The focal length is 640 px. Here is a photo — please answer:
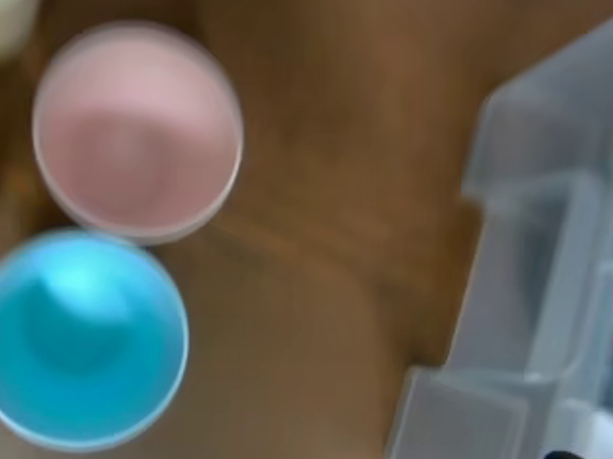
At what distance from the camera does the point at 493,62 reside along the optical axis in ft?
1.290

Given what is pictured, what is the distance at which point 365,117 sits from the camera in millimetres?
361

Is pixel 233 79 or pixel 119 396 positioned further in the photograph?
pixel 233 79

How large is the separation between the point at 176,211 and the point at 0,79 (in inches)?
4.78

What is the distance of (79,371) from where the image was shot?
0.288 m

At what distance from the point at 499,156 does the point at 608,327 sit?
14.6 cm

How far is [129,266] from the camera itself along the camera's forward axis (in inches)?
9.65

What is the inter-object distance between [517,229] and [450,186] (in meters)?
0.057

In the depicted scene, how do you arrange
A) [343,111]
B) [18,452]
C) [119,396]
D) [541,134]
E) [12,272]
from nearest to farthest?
[12,272], [119,396], [18,452], [541,134], [343,111]

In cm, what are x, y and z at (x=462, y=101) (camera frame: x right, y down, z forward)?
(8.6, -7.2, 38.4)

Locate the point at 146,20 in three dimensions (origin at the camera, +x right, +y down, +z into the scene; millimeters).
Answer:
(-81, -105, 319)

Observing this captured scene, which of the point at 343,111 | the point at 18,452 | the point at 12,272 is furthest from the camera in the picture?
the point at 343,111

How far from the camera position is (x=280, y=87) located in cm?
34.4

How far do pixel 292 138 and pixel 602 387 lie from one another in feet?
0.611

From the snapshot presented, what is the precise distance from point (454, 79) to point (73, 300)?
0.243 metres

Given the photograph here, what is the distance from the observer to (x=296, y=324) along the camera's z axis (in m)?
0.337

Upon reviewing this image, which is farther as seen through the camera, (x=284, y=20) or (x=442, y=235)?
(x=442, y=235)

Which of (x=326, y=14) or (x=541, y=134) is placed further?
(x=326, y=14)

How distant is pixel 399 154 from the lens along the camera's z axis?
366mm

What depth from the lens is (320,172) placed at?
1.143 feet

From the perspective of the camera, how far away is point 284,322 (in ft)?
1.099

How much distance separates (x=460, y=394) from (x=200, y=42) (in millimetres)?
217

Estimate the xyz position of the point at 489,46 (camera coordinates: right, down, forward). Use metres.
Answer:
(0.103, -0.105, 0.393)
